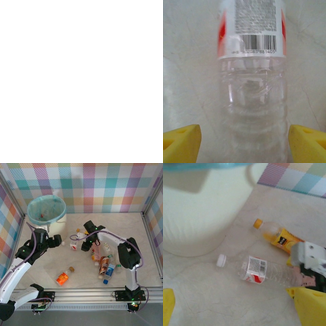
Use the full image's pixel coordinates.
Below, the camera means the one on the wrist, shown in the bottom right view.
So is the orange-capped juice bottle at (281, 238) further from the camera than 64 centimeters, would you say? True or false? False.
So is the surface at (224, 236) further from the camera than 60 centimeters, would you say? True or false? False.
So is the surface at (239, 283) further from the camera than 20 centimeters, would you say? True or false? True.
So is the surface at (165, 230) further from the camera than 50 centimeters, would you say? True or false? False.
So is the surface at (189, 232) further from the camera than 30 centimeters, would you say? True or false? False.
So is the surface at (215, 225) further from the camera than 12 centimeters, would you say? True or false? True.
